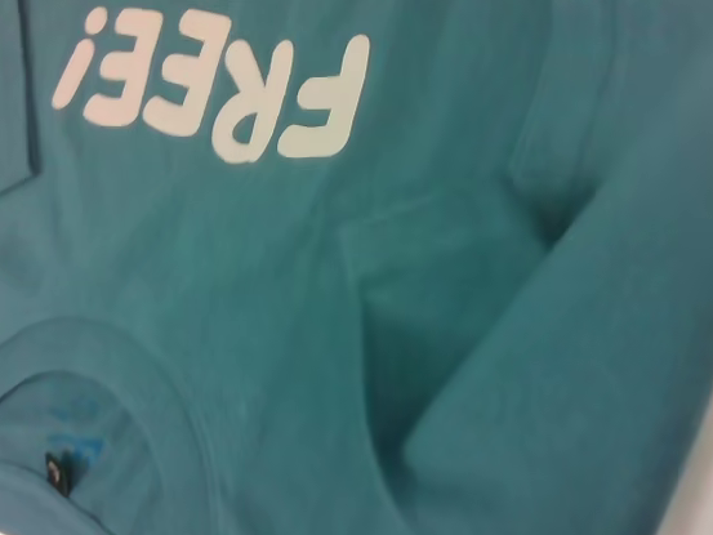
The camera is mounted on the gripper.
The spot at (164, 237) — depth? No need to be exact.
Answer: 33 cm from the camera.
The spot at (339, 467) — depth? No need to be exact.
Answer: 27 cm from the camera.
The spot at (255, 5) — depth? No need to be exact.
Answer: 33 cm from the camera.
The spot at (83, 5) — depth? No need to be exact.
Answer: 38 cm from the camera.
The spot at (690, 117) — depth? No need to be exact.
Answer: 22 cm from the camera.
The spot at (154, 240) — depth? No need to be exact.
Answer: 33 cm from the camera.
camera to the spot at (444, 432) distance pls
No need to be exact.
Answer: The camera is 24 cm from the spot at (444, 432).
